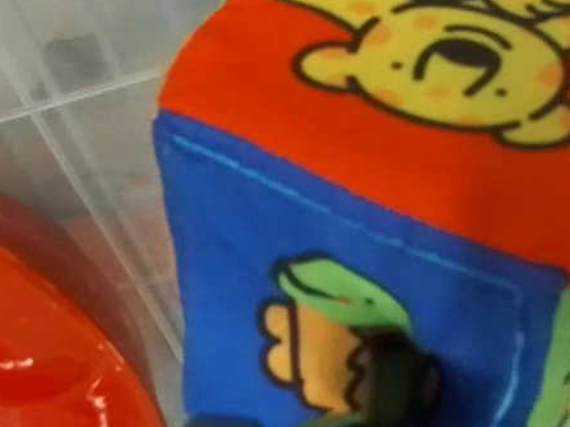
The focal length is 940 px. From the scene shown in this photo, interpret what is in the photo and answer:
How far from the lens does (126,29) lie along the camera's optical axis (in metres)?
0.25

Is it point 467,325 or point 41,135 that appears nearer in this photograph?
point 467,325

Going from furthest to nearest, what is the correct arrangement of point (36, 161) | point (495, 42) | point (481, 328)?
point (36, 161) → point (495, 42) → point (481, 328)

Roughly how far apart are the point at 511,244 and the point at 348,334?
34 mm

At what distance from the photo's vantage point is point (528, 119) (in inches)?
5.63

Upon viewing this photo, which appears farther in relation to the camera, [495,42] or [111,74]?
[111,74]

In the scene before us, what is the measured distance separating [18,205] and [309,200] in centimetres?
15.3

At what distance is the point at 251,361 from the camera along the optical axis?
0.548 ft

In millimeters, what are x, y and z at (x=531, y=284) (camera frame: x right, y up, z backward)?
(34, -10, -126)

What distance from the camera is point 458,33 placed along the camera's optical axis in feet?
0.51

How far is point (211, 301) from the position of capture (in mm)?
167

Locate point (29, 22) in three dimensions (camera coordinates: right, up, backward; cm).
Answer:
(-6.4, 4.8, -25.4)

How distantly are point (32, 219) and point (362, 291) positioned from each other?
5.82 inches

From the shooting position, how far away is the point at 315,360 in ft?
0.52

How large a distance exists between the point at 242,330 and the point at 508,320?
53 millimetres

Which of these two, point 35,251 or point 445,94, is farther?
point 35,251

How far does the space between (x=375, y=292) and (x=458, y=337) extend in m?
0.01

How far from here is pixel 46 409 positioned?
1.032 ft

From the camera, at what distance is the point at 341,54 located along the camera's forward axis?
0.16 metres

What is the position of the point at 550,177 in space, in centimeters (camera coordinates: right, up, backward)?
(3.9, 0.5, -13.6)

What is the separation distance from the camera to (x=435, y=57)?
0.504 ft

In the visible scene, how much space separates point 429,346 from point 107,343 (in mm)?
115

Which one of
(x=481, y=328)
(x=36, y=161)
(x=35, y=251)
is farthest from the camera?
(x=36, y=161)
